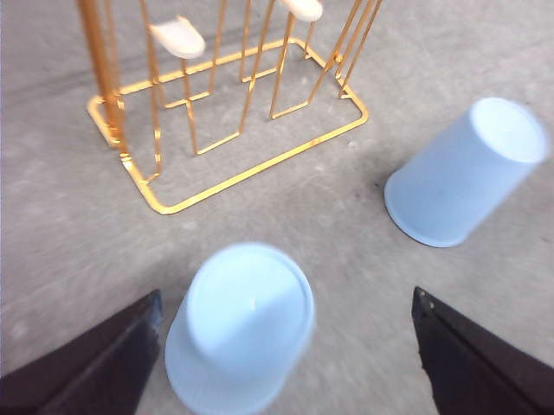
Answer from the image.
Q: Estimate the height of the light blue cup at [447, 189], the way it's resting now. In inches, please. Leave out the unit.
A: 4.3
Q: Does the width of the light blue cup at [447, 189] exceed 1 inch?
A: yes
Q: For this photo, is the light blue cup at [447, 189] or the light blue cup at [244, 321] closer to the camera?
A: light blue cup at [244, 321]
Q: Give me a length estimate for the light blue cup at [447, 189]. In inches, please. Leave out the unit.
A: 5.0
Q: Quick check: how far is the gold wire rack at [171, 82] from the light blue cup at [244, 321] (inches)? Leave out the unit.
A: 10.9
